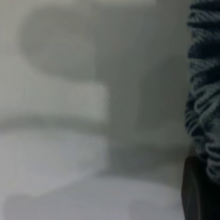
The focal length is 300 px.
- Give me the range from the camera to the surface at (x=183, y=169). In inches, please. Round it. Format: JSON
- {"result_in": 5}
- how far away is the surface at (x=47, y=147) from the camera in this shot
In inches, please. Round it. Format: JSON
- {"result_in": 5}
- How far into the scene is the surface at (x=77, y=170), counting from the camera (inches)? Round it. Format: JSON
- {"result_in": 5}
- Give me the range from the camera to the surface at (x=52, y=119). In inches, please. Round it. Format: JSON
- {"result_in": 5}
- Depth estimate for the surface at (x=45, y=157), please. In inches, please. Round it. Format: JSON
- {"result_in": 5}
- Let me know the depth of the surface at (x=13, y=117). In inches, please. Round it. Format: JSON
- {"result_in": 4}
